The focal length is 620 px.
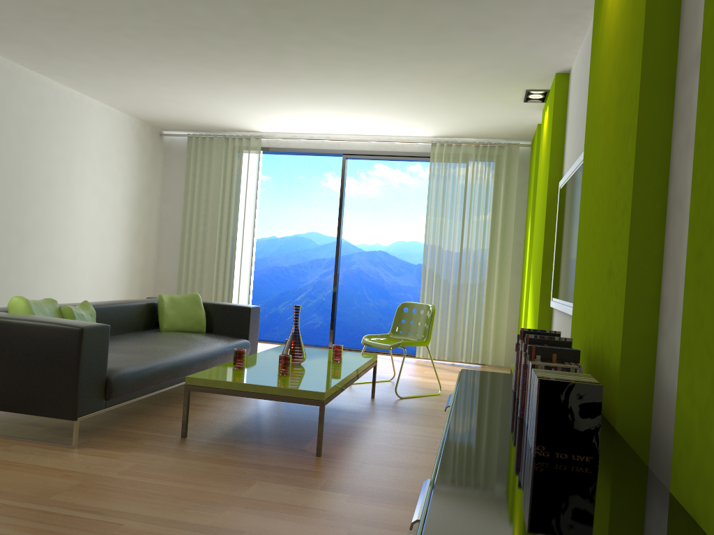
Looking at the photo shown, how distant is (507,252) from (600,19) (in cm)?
448

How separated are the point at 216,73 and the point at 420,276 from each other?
885cm

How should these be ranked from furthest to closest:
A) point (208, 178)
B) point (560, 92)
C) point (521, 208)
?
point (208, 178)
point (521, 208)
point (560, 92)

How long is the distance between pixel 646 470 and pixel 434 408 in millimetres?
3267

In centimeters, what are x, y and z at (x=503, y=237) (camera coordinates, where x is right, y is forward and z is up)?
(169, 711, 34)

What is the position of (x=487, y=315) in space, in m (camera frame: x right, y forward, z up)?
(1.50, 7.14, -0.56)

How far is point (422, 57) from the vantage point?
4633 mm

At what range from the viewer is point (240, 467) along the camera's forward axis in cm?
304

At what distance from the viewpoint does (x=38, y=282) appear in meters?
6.00

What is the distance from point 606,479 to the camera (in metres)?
1.40

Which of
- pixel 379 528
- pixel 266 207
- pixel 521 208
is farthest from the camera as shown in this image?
pixel 266 207

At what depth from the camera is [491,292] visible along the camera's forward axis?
7162 millimetres

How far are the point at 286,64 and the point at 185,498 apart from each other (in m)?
3.57

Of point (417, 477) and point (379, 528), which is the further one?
point (417, 477)

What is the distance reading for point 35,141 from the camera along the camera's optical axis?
5840 millimetres

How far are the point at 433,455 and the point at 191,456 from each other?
4.32ft

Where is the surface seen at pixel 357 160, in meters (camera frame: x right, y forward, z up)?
(0.01, 13.86, 2.40)

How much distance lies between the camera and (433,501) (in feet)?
3.89

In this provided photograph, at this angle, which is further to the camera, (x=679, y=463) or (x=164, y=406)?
(x=164, y=406)

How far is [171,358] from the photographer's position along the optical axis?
405 cm

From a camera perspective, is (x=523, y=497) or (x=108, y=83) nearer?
(x=523, y=497)

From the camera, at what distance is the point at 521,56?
4.47m

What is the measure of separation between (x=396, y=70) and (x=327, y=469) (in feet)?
10.6
